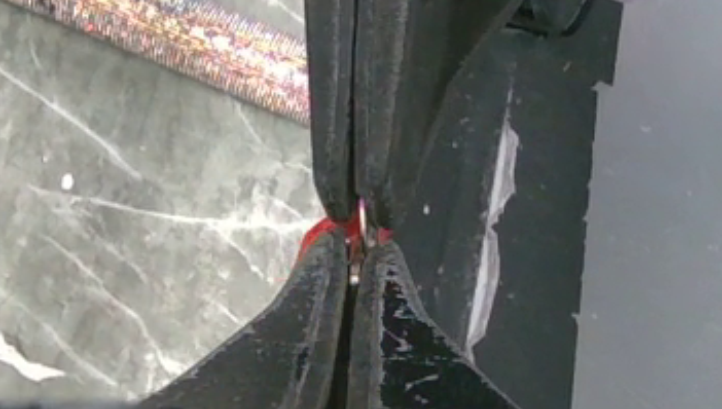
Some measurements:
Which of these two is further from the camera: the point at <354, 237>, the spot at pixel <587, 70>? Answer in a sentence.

In this photo, of the point at <354, 237> and the spot at pixel <587, 70>, the more distant one is the spot at pixel <587, 70>.

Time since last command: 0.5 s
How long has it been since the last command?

0.5 s

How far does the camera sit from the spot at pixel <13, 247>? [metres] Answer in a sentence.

The spot at pixel <13, 247> has a depth from the camera of 0.40m.

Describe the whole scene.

Black gripper fingers are closed around a small item with red and shiny metallic parts. On the left is a grey surface with white marble-like veins and a glittery, ridged strip across the top. On the right is a dark panel with a pale, torn-looking streak, next to a plain grey area.

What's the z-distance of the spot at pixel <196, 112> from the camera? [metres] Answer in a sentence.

The camera sees the spot at pixel <196, 112> at a depth of 0.45m.

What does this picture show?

It shows a black gripper holding a small red and metallic object above a grey marbled surface and a dark panel.

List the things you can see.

black gripper fingers, small red and metallic object, grey marbled surface, shiny textured strip, dark panel

